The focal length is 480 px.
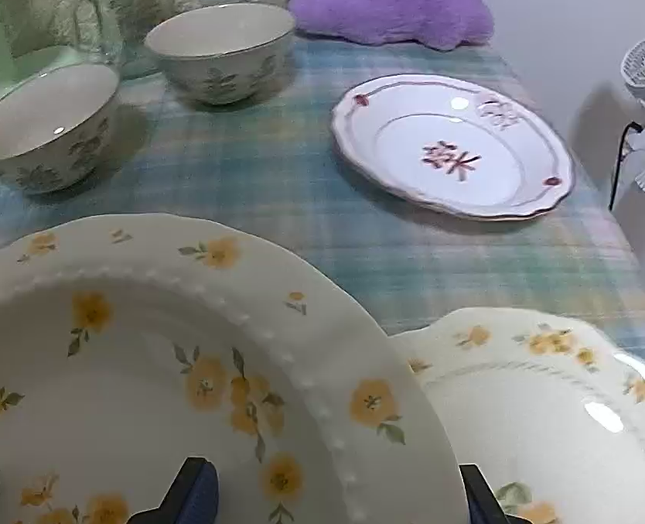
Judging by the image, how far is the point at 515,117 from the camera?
1.166 feet

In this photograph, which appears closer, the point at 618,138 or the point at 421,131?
the point at 421,131

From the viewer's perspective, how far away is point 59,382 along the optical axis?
12.7cm

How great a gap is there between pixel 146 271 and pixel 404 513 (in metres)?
0.092

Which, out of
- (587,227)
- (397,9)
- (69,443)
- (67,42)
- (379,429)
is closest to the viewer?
(379,429)

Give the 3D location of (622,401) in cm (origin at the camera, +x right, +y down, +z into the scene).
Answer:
(15.3, 6.4, 20.0)

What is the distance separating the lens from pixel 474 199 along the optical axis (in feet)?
1.031

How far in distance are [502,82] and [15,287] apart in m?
0.467

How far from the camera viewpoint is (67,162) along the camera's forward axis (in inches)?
11.20

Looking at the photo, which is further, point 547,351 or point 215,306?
point 547,351

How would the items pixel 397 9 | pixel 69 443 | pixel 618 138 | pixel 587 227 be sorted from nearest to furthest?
pixel 69 443 < pixel 587 227 < pixel 397 9 < pixel 618 138

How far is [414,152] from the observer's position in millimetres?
345

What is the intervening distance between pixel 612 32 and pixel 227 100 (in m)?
0.570

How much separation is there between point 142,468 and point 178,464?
11 millimetres

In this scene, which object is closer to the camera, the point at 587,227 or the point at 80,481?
the point at 80,481

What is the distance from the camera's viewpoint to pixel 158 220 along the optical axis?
0.139 metres

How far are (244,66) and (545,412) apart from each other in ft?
1.008

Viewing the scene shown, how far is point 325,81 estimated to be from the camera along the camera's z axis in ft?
1.392

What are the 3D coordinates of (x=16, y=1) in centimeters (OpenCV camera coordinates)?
(-37.8, -35.2, 44.7)

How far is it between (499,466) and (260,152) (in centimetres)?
26.6

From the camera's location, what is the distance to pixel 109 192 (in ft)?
1.068

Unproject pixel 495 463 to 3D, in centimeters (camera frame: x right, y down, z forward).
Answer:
(8.2, 9.2, 20.0)

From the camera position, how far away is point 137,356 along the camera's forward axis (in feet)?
0.423
